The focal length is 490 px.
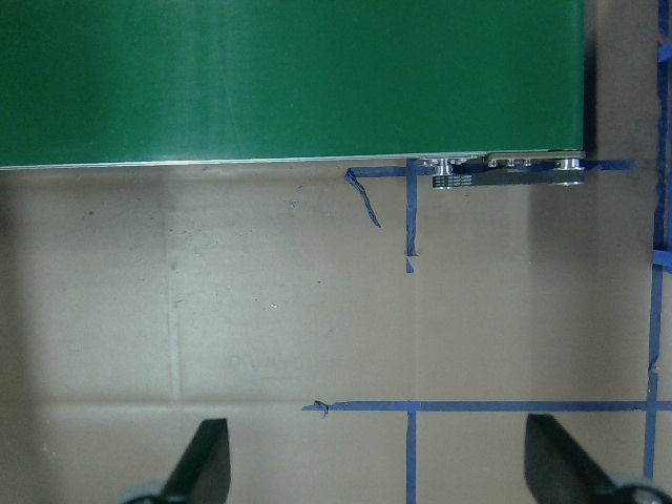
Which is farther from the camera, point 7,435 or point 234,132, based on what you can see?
point 7,435

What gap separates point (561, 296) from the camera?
483mm

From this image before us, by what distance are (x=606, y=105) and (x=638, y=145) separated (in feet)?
0.162

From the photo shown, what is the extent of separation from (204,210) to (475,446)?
1.208 feet

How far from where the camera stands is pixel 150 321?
0.511m

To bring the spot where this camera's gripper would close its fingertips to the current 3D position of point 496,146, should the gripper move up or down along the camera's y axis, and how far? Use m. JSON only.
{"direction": "up", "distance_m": 0.145}

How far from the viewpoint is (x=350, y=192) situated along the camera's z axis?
48.7cm

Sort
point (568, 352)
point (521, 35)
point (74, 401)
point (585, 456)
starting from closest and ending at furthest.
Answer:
point (585, 456)
point (521, 35)
point (568, 352)
point (74, 401)

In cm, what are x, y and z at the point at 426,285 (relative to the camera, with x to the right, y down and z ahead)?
(8.9, 3.3, 49.1)

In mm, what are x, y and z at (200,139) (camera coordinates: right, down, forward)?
(-119, -97, 421)

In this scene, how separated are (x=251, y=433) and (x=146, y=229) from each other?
239mm

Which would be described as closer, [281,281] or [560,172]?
[560,172]

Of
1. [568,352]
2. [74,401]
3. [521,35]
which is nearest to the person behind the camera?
[521,35]

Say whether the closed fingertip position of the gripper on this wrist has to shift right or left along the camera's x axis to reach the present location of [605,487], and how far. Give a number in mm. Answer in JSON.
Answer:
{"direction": "right", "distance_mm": 49}

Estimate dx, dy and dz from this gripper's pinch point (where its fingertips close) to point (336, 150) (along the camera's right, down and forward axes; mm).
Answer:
(-13, -144, 254)

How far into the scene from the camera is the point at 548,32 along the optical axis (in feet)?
1.310

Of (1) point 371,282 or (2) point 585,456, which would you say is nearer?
(2) point 585,456

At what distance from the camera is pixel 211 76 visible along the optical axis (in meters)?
0.417

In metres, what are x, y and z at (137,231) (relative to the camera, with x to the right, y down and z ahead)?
(-0.207, -0.021, 0.503)

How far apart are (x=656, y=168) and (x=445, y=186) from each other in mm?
213

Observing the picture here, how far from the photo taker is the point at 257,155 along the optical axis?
41.9 centimetres

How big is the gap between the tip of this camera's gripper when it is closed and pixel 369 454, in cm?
38.2

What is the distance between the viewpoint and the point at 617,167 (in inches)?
18.45

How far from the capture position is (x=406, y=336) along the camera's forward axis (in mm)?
496

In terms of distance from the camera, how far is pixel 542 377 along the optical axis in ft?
1.612

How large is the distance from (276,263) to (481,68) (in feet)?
0.857

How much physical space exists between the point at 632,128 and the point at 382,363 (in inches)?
13.10
